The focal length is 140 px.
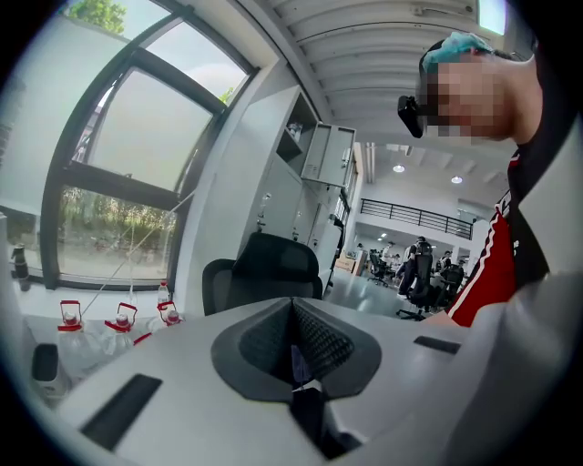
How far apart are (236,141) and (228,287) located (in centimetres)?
76.8

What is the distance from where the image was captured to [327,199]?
1.20m

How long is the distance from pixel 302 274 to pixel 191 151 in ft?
4.06

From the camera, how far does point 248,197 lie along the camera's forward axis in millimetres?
531

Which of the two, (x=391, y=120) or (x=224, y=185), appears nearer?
(x=224, y=185)

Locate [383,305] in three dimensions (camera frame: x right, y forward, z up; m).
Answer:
(1.872, 2.322, -1.510)

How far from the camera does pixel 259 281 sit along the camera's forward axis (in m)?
0.52

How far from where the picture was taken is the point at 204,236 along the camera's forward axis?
67.3 centimetres

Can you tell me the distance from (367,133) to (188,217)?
2.31 metres

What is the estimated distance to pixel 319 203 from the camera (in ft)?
3.50

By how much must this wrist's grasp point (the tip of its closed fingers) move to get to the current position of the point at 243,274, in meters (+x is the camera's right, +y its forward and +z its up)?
(-0.180, 0.355, -0.099)

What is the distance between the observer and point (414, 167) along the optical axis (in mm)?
4554

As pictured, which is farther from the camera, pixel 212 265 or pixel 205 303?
pixel 212 265

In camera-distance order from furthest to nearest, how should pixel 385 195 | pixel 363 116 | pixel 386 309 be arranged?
pixel 385 195 > pixel 386 309 > pixel 363 116

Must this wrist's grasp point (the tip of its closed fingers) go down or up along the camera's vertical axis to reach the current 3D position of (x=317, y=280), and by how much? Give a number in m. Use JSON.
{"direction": "down", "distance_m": 0.196}

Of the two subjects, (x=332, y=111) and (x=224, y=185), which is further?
(x=332, y=111)

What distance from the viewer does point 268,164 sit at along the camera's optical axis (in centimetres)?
53.2

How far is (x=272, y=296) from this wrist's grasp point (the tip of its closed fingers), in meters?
0.49

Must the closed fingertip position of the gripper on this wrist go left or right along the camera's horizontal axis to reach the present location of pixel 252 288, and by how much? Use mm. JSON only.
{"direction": "left", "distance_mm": 160}

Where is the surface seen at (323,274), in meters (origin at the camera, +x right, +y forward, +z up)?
(0.336, 1.410, -0.456)

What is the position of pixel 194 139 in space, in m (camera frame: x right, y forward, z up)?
(-0.788, 0.857, 0.745)

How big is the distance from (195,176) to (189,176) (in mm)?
47

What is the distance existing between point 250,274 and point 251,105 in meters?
1.05

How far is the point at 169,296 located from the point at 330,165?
1480mm

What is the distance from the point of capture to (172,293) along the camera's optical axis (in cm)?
85.1

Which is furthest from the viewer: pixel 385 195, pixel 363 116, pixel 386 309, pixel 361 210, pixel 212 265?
pixel 361 210

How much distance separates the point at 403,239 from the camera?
511.6 centimetres
